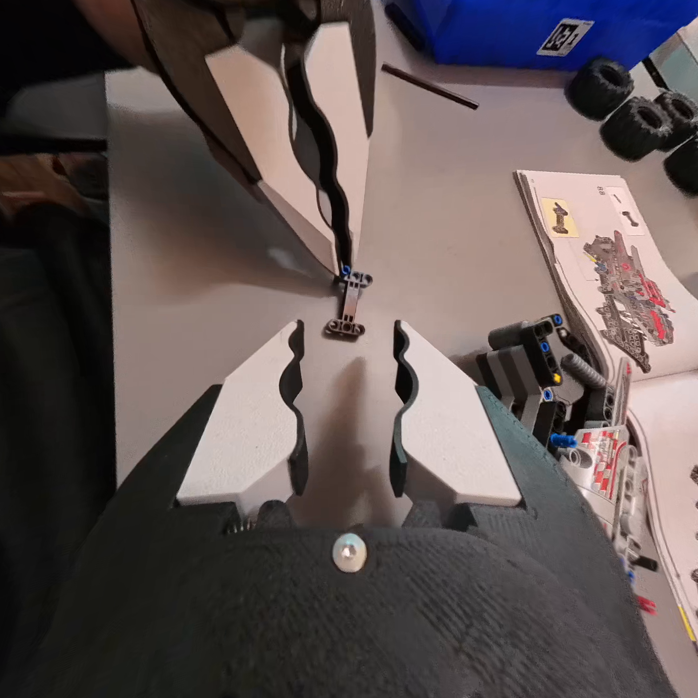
Operator: The spot at (572, 206) vs the blue pin seen at (345, 270), which is nearer the lens?
Robot: the blue pin seen at (345, 270)
Operator: what's the real distance the blue pin seen at (345, 270) to the thin black axle rod seen at (430, 87)
Answer in cm. A rough figure will do.
Robot: 22 cm
Operator: From where this photo was taken, how far away is the spot at (690, 337)? Answer in cm. A rough figure will do.
Robot: 23 cm
Operator: The thin black axle rod seen at (430, 87) — depth? Answer in cm. A rough figure will do.
Robot: 27 cm
Operator: Depth-wise, which is further back, the open instruction booklet seen at (604, 264) or the spot at (101, 361)?
Robot: the open instruction booklet seen at (604, 264)
Operator: Quick sanity check: the blue bin seen at (510, 26) more than 20 cm out from the camera? True or false?
Robot: true
Operator: If I'm looking through this camera, how far away is the spot at (600, 370)? Answer in cm. A rough figure will do.
Robot: 22 cm
